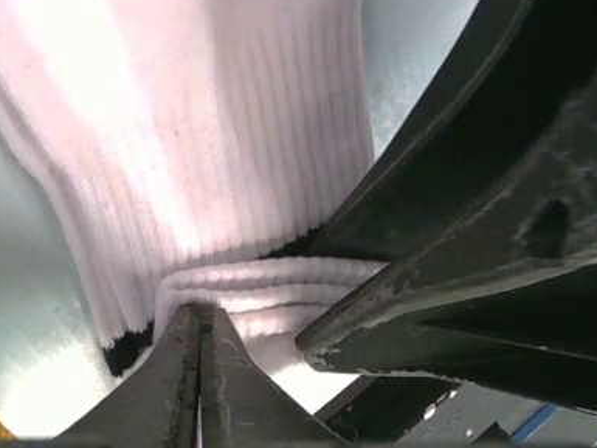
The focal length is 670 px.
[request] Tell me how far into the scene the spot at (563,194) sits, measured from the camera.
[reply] The distance from the camera to the spot at (563,194) is 89 mm.
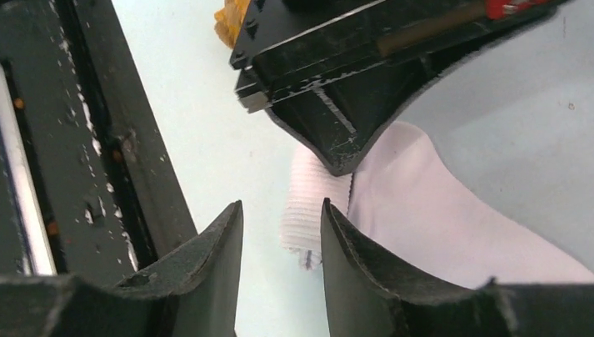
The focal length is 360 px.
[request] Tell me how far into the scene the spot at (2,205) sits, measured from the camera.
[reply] The distance from the camera to the spot at (2,205) is 218 mm.
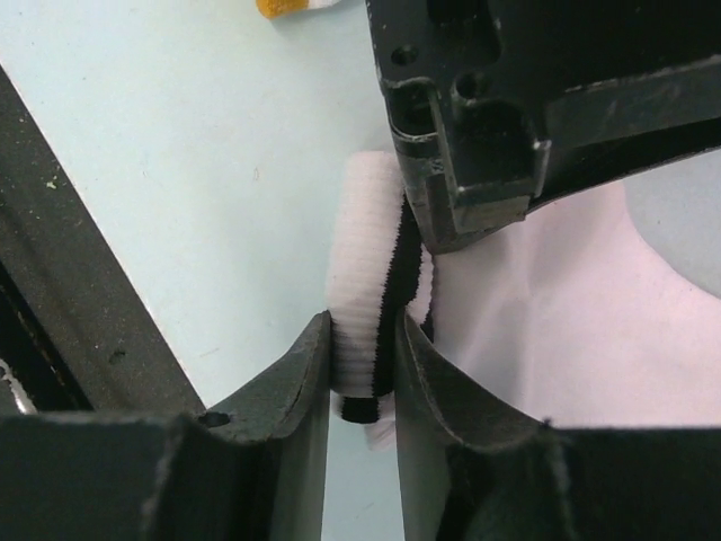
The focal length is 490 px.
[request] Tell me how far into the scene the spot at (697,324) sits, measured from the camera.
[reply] The distance from the camera to the spot at (697,324) is 193 mm.
